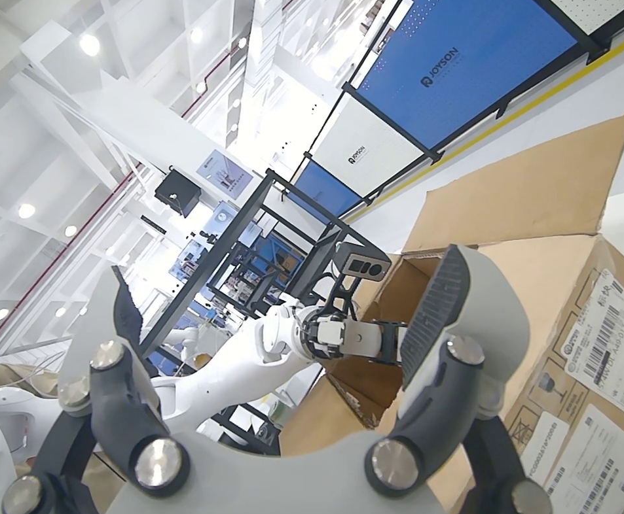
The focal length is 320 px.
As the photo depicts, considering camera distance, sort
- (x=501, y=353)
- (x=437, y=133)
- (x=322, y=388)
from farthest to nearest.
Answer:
(x=437, y=133) > (x=322, y=388) > (x=501, y=353)

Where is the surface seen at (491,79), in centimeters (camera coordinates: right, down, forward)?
(131.0, -128.1, 225.4)

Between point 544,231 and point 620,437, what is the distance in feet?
0.578

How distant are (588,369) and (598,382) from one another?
0.054ft

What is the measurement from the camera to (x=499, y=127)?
2378 mm

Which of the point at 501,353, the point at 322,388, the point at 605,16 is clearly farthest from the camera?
the point at 605,16

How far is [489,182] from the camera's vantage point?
0.409 meters

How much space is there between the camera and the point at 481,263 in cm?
8.8

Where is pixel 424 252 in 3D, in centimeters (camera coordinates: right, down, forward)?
(16.2, -0.1, 47.9)

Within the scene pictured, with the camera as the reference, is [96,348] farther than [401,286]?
No

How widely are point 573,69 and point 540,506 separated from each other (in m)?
2.758

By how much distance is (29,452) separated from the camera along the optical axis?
48.4 cm

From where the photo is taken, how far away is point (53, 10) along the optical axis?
2.534 m

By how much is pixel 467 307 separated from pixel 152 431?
0.248ft

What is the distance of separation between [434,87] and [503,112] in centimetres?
56.5

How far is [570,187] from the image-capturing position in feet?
0.947

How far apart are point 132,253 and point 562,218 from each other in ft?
20.028

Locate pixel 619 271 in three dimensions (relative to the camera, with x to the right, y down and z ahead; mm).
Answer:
(249, 13, 261)

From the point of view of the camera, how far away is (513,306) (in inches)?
3.22

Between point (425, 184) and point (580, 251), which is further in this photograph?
point (425, 184)

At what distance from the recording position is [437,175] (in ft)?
9.554

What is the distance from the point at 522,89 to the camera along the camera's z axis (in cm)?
221.6

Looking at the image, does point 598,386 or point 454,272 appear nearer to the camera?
point 454,272
